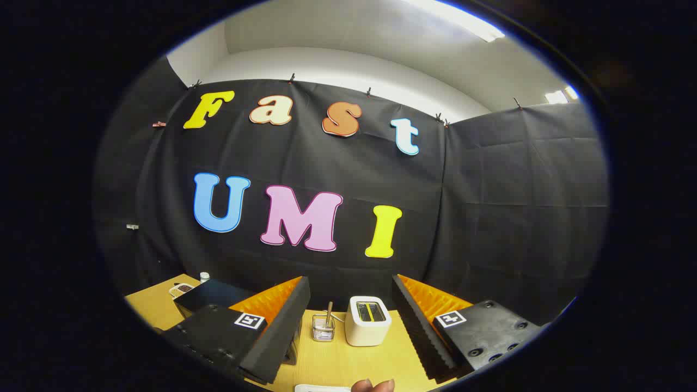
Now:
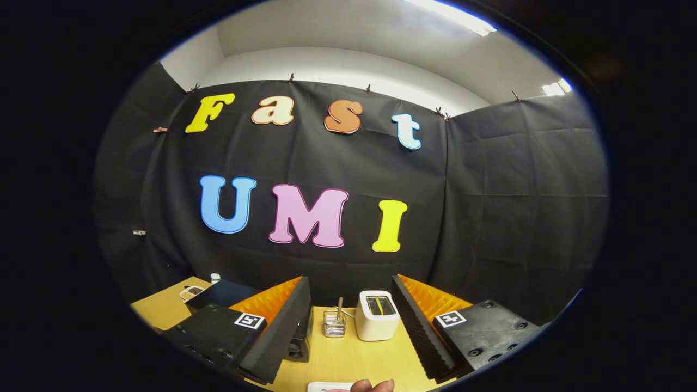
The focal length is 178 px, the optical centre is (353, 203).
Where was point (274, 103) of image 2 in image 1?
[273, 103]
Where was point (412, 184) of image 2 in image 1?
[408, 190]
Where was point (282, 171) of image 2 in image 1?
[277, 172]
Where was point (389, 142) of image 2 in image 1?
[386, 147]
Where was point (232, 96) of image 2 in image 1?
[232, 93]
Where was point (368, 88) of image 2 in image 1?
[368, 91]
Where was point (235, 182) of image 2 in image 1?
[229, 180]
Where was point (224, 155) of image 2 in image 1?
[219, 153]
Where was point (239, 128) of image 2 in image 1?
[236, 126]
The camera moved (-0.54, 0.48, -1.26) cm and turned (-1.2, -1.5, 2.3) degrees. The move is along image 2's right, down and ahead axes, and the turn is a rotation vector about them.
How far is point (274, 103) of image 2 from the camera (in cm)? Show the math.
Same point in image 1: (273, 103)
Lens distortion: too large to triangulate
Depth ~ 81.2 cm
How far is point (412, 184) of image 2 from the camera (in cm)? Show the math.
Same point in image 1: (408, 190)
Lens distortion: small
With the camera's turn undone = (408, 190) rotated by (1.2, 1.5, -2.3) degrees = (413, 184)
Parallax in x = 413 - 412 = 1 px, too small to triangulate
Depth ~ 92.5 cm
